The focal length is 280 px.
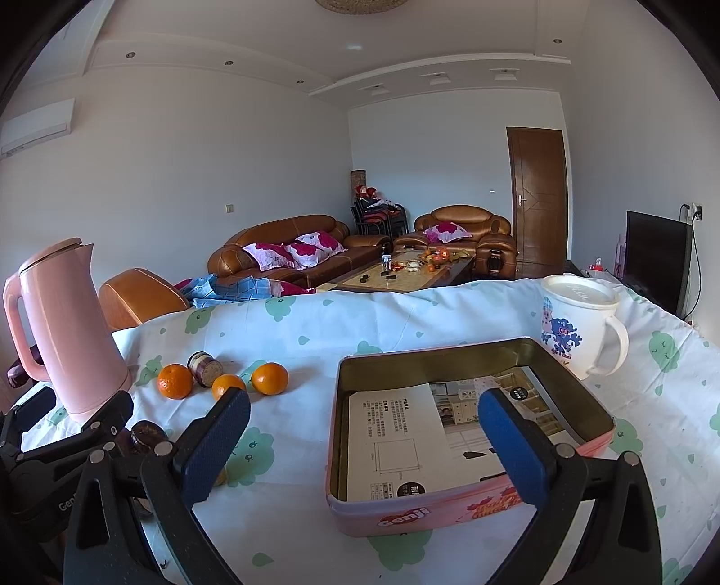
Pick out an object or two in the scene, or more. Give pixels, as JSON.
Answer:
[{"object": "open pink rectangular tin", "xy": [473, 423]}]

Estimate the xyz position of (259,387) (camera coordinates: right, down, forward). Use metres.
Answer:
(-0.108, 0.081, 0.267)

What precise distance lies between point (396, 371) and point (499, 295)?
18.8cm

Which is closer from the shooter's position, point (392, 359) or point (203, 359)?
point (392, 359)

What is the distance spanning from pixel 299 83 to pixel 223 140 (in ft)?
5.054

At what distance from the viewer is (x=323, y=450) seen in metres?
0.206

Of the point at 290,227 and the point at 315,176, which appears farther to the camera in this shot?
the point at 315,176

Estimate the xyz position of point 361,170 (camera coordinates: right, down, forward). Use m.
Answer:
(-0.030, -2.391, 4.313)

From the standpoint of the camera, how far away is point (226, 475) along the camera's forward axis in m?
0.173

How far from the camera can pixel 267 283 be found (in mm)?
1533

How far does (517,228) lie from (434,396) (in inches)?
165.67

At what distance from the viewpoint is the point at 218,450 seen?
0.072 meters

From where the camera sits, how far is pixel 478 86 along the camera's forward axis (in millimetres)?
2844

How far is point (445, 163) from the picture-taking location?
12.043 ft

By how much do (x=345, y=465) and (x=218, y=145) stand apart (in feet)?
10.310

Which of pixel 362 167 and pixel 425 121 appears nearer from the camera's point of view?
pixel 425 121

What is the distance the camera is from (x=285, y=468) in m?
0.186

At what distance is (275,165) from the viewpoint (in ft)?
9.707
